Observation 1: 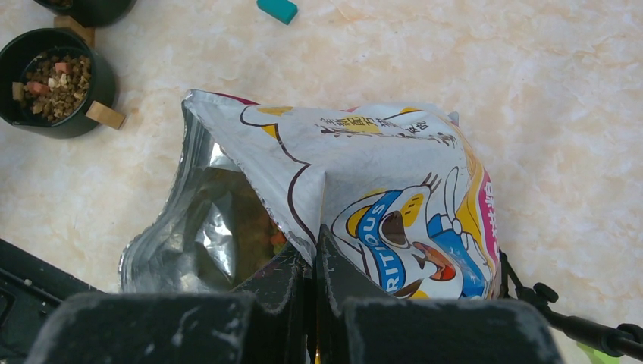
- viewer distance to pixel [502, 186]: 40 centimeters
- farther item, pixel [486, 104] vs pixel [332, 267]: pixel [486, 104]
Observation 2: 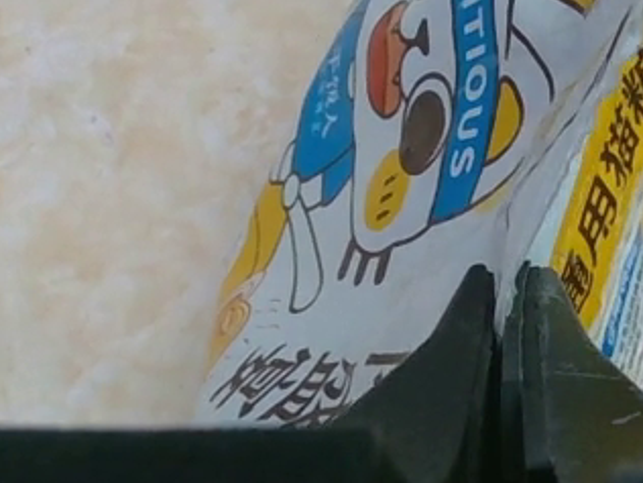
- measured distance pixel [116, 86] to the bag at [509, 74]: 32 centimeters
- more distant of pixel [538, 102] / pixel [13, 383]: pixel [13, 383]
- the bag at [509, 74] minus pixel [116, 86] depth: -28 centimeters
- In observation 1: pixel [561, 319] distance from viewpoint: 27 centimeters
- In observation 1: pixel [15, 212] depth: 42 centimeters
